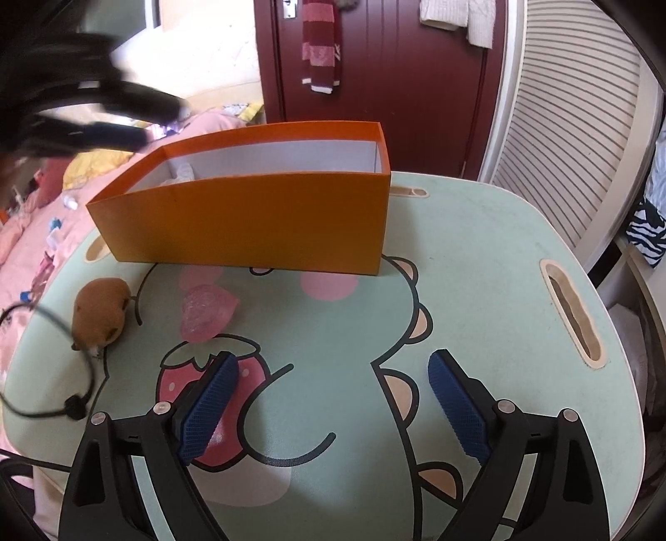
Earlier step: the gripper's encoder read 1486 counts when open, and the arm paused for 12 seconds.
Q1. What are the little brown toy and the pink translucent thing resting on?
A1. They are on a pale green table with a cartoon design printed on it.

Q2. What's the spatial distance between the orange box at x=259, y=217 and the spot at pixel x=219, y=444, in cm?
A2. Looks like 11.9 cm.

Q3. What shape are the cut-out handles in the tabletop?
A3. Long, rounded slots.

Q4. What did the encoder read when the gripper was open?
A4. The encoder read 1486 counts.

Q5. At what distance from the camera does the mint-green table at x=500, y=258 appear, in cm?
A5. Close to 17.0 cm.

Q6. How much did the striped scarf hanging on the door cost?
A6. Can't tell from the photo.

Q7. Which sits further from the lens, the orange box at x=259, y=217 or the dark red door at x=374, y=83?
A7. The dark red door is deeper.

